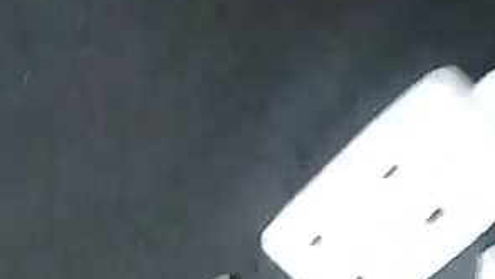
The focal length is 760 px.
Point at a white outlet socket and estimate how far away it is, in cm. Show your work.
Location: (405, 199)
Edge pixels: (358, 132), (468, 245)
Apparent size = sqrt((468 - 358)**2 + (245 - 132)**2) = 158 px
Physical size ~ 3.1 cm
Distance from the camera = focal length * physical size / apparent size = 760 * 3.1 / 158 = 14.9 cm
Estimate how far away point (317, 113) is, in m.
0.170
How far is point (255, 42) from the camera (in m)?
0.170
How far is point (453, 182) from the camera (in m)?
0.144
